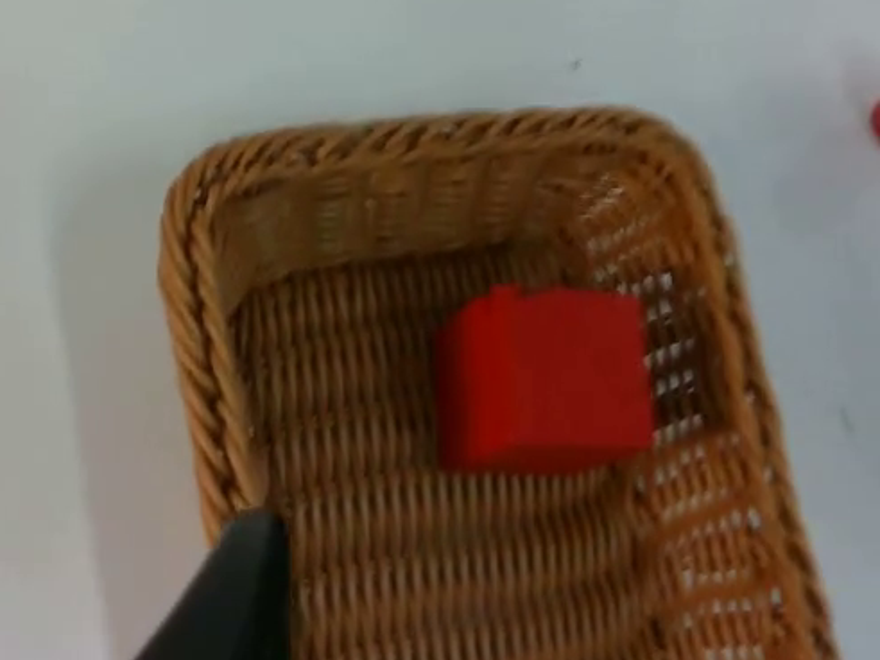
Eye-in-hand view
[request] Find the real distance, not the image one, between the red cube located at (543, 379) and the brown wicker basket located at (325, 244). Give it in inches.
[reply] 3.4 in
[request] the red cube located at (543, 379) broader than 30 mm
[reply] yes
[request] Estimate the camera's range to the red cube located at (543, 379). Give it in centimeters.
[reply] 32.6 cm
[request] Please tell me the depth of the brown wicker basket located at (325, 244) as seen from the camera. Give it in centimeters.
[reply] 36.6 cm
